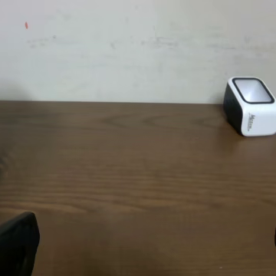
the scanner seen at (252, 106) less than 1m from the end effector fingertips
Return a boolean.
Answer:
true
